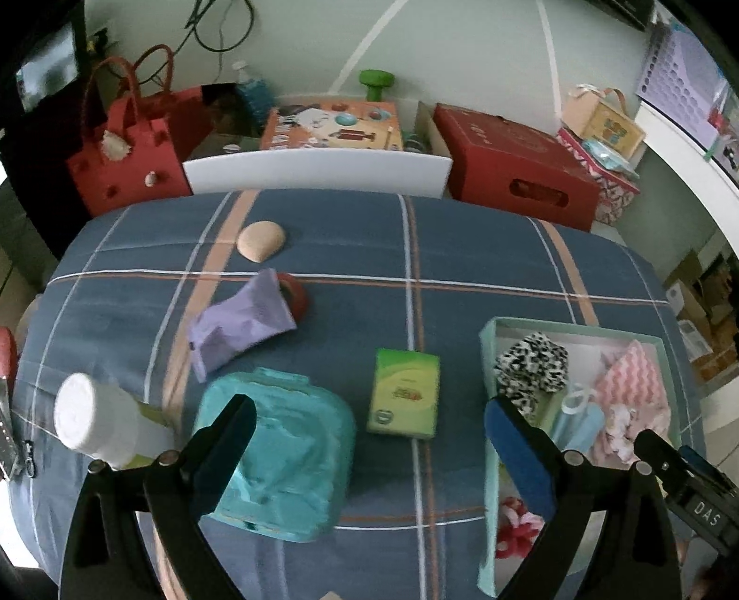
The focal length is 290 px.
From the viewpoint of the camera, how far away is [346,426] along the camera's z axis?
0.13m

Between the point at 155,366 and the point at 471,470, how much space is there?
0.940 feet

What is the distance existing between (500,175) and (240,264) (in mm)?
427

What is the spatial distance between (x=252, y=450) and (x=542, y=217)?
0.58 m

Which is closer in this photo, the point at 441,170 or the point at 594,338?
the point at 594,338

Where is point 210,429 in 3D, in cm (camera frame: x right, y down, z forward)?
(-5.2, 4.2, 7.8)

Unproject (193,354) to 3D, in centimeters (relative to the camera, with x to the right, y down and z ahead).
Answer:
(-15.3, 4.5, 21.5)

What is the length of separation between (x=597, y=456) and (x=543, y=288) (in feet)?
0.65

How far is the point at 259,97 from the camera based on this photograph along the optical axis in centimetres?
47.0

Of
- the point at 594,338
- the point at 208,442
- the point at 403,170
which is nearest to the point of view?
the point at 208,442

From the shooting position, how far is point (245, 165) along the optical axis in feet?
1.18

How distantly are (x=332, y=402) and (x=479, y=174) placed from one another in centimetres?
44.2

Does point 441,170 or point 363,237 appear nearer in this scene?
point 363,237

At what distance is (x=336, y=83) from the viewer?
0.51m

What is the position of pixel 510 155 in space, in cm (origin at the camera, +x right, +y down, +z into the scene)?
(24.1, -25.1, 40.9)

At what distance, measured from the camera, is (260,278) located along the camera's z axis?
22.1 cm

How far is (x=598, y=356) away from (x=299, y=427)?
31.6 cm

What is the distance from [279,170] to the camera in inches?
14.63

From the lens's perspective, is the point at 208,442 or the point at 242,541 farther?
the point at 242,541

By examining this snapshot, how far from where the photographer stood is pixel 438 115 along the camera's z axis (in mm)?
539

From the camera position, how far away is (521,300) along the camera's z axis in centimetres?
28.2

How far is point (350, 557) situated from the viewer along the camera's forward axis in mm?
143

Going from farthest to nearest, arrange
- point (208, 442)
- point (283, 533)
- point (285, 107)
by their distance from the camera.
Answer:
point (285, 107)
point (283, 533)
point (208, 442)
